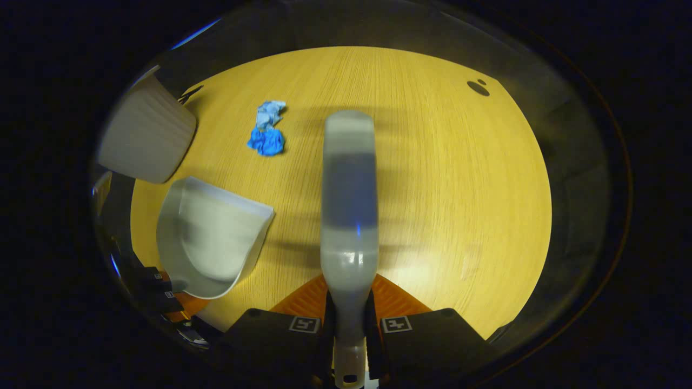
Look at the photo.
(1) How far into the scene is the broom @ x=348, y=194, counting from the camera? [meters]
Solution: 0.107
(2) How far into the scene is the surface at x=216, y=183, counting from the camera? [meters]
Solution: 0.207
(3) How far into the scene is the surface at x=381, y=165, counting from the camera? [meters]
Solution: 0.198
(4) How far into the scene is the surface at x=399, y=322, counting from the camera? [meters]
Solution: 0.060
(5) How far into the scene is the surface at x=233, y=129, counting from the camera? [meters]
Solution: 0.219
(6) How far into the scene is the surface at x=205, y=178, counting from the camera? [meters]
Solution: 0.208
